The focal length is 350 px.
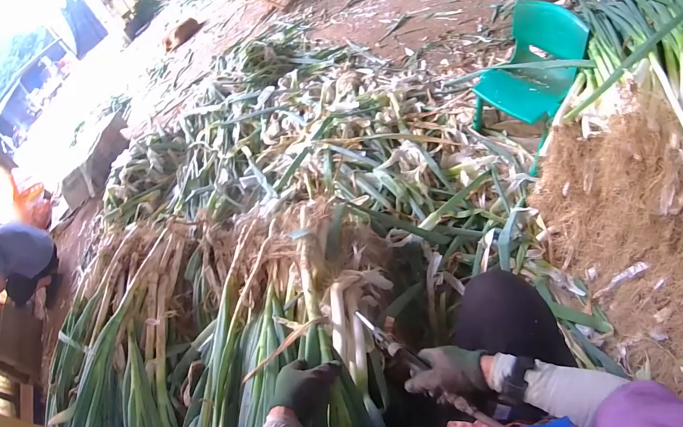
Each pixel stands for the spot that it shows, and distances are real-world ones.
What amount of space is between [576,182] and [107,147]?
2867 millimetres

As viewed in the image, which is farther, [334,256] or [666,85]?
[334,256]

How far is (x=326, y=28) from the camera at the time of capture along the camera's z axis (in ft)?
7.097

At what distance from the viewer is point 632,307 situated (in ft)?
2.003

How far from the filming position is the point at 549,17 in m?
0.841

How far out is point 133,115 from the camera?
2.710 metres

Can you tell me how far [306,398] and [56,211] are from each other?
309.7cm

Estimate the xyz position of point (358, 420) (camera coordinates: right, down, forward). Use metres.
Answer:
(0.019, 0.319, 0.479)

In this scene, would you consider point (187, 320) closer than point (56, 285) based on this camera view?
Yes

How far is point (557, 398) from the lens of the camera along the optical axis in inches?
13.27

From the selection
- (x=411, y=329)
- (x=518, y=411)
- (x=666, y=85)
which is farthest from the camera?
(x=411, y=329)

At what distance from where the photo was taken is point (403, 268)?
1.037m

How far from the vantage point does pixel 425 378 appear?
1.410 ft

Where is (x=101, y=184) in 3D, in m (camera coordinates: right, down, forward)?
(-1.726, -0.232, 2.079)

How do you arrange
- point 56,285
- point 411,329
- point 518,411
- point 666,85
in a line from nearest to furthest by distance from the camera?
point 518,411
point 666,85
point 411,329
point 56,285

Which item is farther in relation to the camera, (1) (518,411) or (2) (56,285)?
(2) (56,285)

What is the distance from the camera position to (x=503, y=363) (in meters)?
0.398

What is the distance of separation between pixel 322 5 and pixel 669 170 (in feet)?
8.866

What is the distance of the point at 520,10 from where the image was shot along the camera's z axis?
91.0 centimetres

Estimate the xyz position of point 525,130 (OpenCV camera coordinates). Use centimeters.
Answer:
(69.6, -33.1, 119.6)

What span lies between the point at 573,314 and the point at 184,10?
18.532 ft

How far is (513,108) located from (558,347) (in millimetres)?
754

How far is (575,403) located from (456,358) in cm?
18.1
